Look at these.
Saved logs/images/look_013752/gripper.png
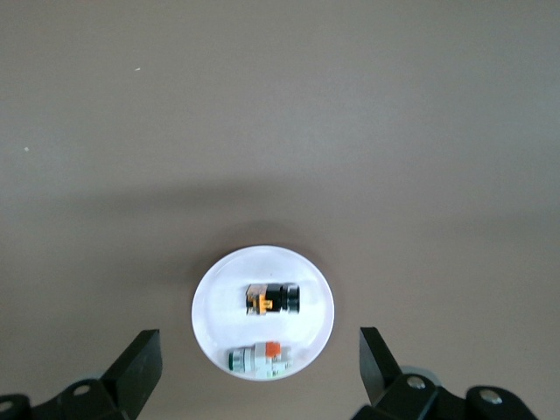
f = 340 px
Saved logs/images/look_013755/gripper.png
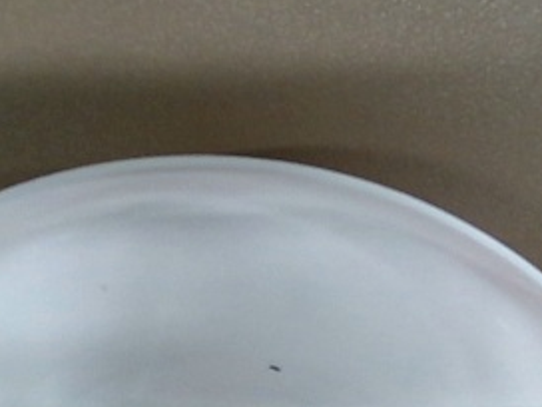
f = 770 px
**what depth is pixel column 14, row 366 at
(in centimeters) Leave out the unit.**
15

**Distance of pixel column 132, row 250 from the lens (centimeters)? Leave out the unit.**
14

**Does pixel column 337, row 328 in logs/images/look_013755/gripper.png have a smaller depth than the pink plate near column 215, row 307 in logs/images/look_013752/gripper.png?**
Yes

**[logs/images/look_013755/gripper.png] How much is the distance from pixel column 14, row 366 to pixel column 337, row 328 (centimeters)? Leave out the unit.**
6

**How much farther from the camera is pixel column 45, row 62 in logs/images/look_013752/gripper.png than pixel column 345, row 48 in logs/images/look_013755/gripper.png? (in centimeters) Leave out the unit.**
25

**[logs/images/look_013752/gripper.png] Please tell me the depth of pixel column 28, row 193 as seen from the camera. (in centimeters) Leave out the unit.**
42

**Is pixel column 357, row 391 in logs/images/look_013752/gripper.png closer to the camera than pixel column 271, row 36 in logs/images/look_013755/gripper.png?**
No

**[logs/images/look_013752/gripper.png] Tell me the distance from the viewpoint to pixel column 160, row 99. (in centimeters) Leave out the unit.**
41

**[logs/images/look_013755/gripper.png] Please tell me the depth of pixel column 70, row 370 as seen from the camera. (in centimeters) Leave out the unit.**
15

